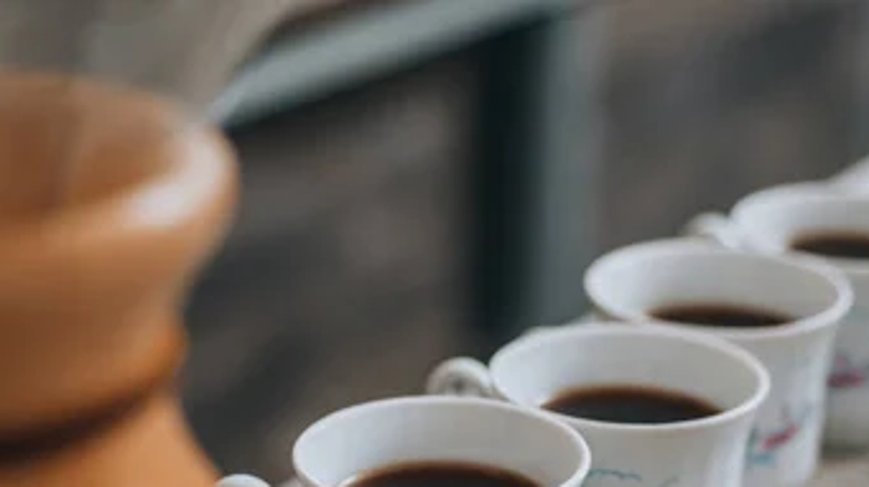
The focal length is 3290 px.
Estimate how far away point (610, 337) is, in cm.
98.5
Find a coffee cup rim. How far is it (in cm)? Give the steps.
Pixel: (454, 406)
Edge pixels: (294, 452), (589, 462)
Apparent span = √((589 - 294)² + (462 - 452)²) = 295 px
True span ≈ 7.9 cm
Depth = focal length × true span / apparent span = 3290 × 7.9 / 295 = 88.1 cm
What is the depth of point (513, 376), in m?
0.969
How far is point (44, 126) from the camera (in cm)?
66.6
